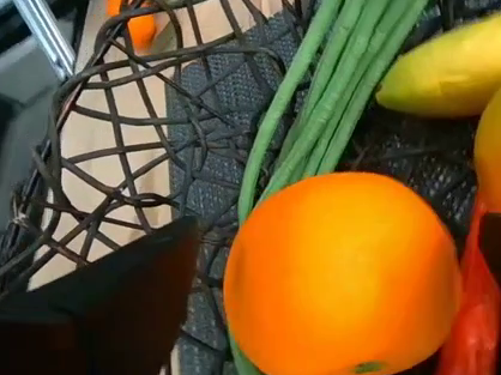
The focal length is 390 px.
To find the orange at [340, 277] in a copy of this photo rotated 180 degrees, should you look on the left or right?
left
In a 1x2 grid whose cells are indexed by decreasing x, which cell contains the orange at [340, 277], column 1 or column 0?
column 0
